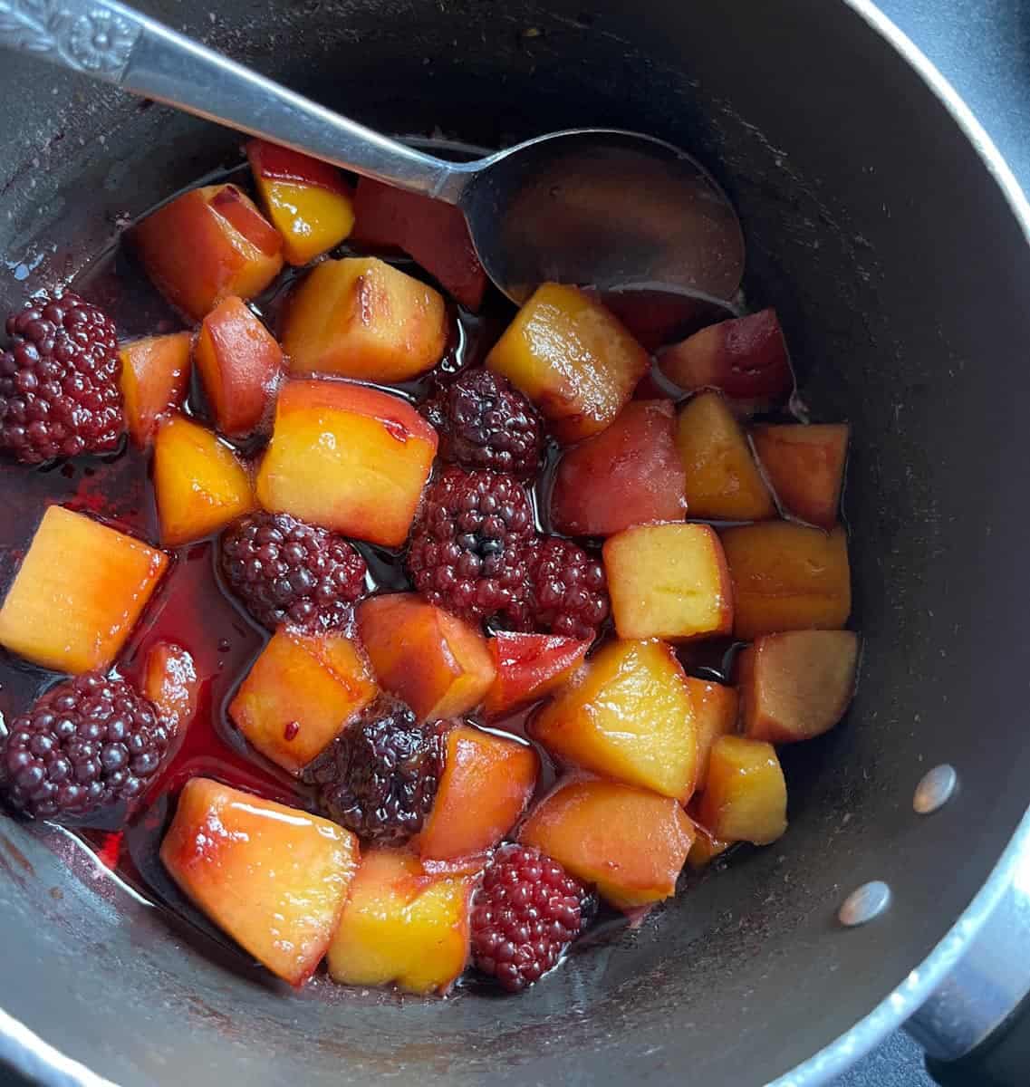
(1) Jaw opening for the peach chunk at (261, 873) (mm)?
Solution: 20 mm
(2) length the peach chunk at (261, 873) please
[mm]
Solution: 29 mm
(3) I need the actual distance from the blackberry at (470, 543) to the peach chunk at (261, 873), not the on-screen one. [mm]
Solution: 56 mm
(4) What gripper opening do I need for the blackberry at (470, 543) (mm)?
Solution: 21 mm
